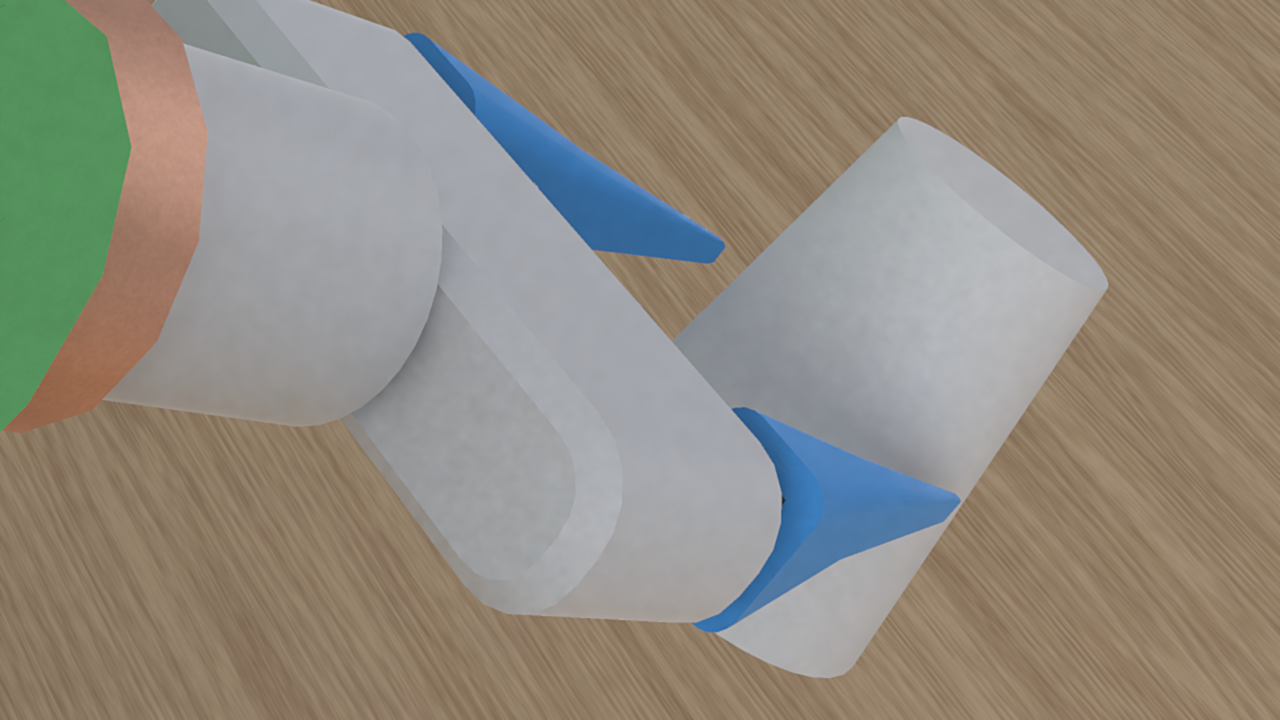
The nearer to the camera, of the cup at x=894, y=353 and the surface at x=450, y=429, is the surface at x=450, y=429.
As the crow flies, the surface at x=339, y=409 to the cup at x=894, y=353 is 15.3 cm.
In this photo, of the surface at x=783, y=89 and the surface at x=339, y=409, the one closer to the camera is the surface at x=339, y=409.
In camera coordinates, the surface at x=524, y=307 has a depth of 37.2 cm.
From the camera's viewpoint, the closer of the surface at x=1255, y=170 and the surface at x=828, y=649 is the surface at x=828, y=649.
